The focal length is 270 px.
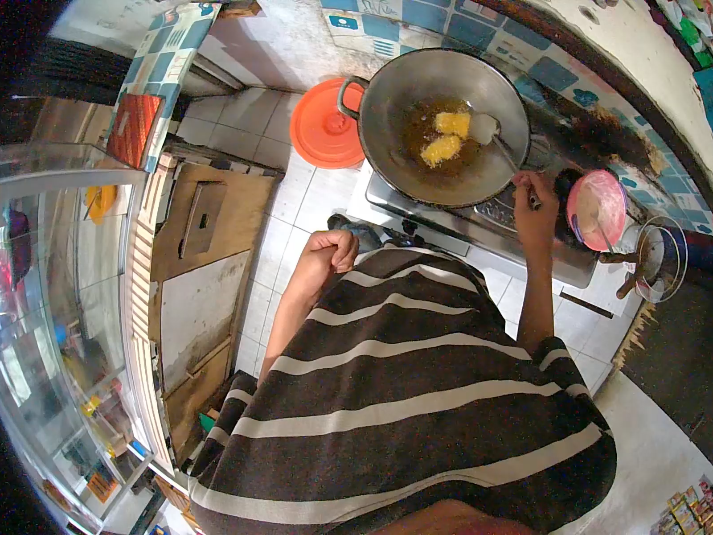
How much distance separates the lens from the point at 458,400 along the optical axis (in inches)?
7.78

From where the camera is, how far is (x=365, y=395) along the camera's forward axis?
21.9 cm

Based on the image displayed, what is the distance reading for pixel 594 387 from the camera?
54.68 inches

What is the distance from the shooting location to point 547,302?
1.118 ft

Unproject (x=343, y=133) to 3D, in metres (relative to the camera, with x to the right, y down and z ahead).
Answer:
(-0.062, -0.508, 0.958)

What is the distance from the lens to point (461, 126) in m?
0.556

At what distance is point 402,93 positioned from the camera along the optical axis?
1.743ft

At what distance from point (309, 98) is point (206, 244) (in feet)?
2.282

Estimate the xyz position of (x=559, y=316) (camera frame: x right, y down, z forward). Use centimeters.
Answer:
(116.6, 29.0, 125.1)

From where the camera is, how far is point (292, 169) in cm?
139.2

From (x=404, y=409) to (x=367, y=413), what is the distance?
0.101 feet

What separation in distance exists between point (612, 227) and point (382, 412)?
77.1 cm

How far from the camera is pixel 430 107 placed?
54.8 centimetres

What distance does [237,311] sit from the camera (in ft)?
4.792

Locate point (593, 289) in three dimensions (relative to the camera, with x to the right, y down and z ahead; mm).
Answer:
(885, 83, 742)
